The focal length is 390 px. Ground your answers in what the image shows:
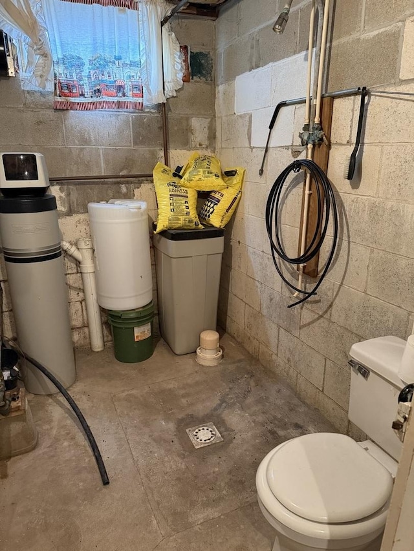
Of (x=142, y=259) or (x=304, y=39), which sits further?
(x=142, y=259)

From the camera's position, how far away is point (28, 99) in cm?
241

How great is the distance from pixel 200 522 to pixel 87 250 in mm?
1835

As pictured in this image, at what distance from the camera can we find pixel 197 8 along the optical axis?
8.72 ft

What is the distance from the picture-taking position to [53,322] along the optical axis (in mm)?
2318

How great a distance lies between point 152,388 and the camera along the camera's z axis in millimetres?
2484

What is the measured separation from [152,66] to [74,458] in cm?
244

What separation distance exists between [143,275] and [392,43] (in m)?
1.85

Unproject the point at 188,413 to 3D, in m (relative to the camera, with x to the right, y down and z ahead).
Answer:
(-0.11, 0.81, 2.26)

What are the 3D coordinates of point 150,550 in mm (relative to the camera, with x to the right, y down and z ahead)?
(-217, 1058, 1481)

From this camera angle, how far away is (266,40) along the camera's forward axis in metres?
2.27

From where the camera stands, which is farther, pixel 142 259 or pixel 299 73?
pixel 142 259

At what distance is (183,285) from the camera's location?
2705 mm

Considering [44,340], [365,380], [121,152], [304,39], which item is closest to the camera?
[365,380]

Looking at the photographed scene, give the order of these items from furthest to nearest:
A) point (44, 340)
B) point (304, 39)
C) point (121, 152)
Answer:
1. point (121, 152)
2. point (44, 340)
3. point (304, 39)

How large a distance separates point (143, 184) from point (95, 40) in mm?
943

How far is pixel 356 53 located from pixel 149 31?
150 centimetres

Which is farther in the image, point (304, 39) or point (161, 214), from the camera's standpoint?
point (161, 214)

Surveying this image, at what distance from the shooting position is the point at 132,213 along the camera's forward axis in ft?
8.03

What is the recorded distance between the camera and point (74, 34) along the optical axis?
239 cm

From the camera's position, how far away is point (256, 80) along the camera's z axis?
240 centimetres

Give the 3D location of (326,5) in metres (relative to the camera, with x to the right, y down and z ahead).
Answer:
(0.54, -1.21, 1.73)

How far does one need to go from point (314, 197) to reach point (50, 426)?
1899mm
